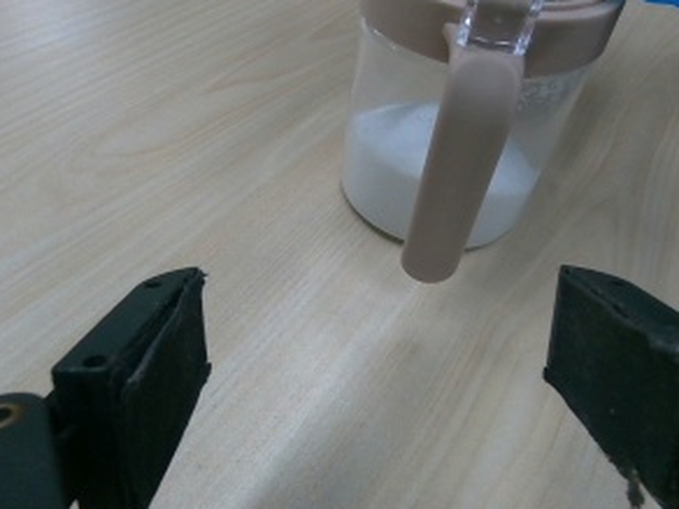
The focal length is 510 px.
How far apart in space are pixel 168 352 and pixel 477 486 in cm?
10.3

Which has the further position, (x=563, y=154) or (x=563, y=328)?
(x=563, y=154)

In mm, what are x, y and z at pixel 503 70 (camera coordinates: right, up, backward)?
(38, 43, -118)

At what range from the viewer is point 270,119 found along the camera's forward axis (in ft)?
0.82

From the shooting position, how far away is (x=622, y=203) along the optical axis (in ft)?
0.76

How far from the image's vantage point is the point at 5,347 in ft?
0.52

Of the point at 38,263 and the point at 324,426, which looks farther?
the point at 38,263

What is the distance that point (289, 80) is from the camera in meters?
0.28

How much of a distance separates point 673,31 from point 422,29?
0.34 meters

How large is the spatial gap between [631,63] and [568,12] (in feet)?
0.80

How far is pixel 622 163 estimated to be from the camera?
252mm

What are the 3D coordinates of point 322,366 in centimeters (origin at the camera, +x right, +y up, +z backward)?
(-0.6, -3.6, -16.2)

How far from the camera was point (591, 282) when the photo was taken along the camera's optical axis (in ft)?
0.29

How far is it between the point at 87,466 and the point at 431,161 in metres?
0.10

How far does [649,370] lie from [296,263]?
0.440ft

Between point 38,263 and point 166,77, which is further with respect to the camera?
point 166,77

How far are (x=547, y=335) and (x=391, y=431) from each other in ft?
0.22

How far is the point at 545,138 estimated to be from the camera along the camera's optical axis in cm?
17.4

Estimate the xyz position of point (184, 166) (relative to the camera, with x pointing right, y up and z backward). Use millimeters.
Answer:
(-68, 39, -222)

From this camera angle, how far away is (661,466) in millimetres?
69

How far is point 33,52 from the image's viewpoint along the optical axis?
0.904 feet

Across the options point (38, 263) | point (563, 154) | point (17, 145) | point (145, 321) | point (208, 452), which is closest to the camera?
point (145, 321)

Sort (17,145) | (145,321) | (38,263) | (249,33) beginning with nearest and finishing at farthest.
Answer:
1. (145,321)
2. (38,263)
3. (17,145)
4. (249,33)
